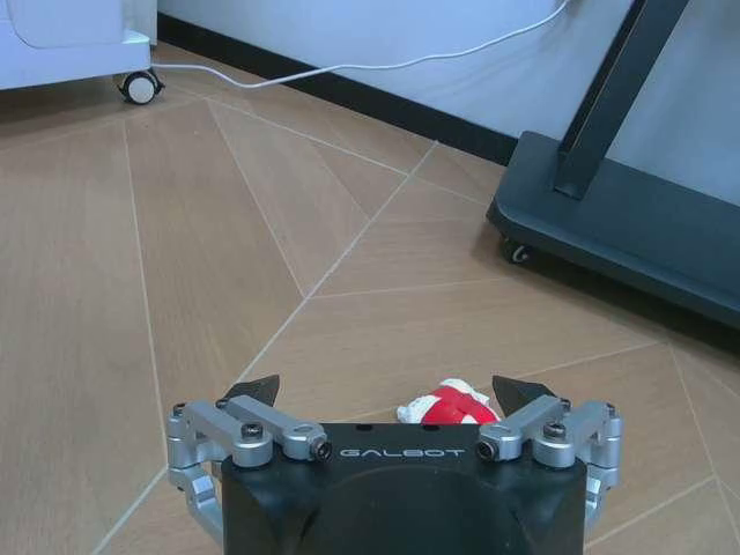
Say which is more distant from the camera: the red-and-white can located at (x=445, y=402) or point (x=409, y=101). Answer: Point (x=409, y=101)
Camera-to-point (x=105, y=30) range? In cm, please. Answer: 58.8 cm
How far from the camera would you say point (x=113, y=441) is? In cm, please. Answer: 27.9 cm
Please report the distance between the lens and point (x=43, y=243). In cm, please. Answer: 40.1 cm
